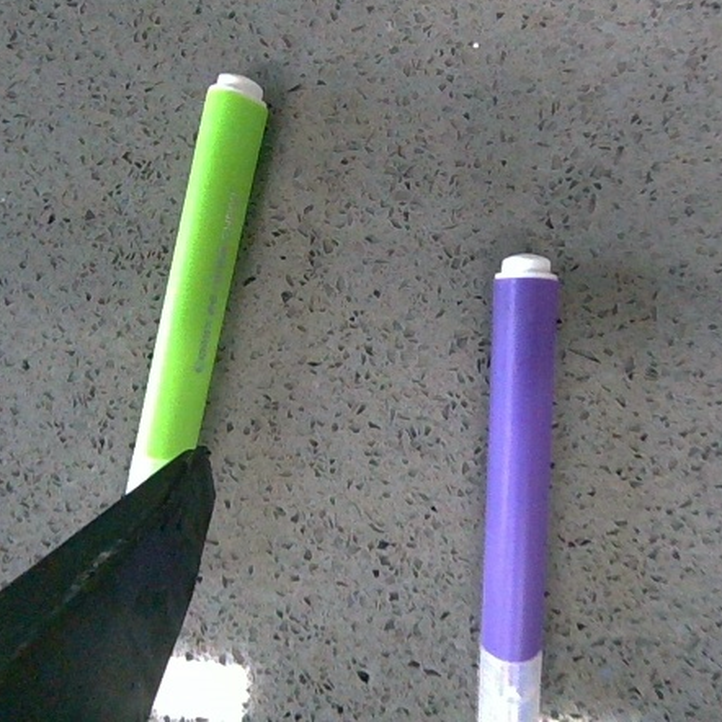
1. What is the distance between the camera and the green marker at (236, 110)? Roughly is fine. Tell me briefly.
Close to 162 millimetres.
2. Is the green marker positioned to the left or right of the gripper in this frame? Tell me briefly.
My answer: left.
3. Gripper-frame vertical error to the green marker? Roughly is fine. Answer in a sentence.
Shift 38 millimetres up to line up.
